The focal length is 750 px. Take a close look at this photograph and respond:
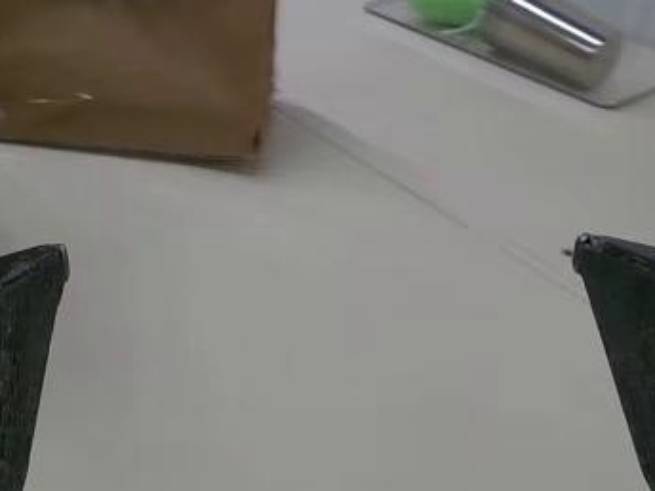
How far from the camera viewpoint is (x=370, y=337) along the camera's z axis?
297mm

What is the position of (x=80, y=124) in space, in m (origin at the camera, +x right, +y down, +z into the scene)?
(-0.130, -0.063, 0.382)

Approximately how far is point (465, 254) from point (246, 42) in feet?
0.495

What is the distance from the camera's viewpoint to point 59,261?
3.88 inches

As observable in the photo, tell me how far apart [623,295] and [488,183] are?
0.333 meters

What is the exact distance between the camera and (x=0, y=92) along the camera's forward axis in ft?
1.240

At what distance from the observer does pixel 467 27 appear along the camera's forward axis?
0.608 m

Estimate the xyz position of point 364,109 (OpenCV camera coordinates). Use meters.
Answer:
(0.023, -0.087, 0.481)

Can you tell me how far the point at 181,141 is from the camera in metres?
0.385

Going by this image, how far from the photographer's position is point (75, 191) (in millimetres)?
357

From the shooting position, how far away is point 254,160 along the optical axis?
0.406 m

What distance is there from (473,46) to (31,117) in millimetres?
360

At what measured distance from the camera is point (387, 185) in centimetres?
40.4

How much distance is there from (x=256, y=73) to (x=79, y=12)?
0.323 feet

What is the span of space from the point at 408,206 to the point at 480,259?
5.1cm

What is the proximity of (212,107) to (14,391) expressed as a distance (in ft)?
1.033

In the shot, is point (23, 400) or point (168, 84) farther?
point (168, 84)

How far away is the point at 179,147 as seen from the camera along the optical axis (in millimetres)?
386

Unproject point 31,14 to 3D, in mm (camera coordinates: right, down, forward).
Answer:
(-154, -121, 372)
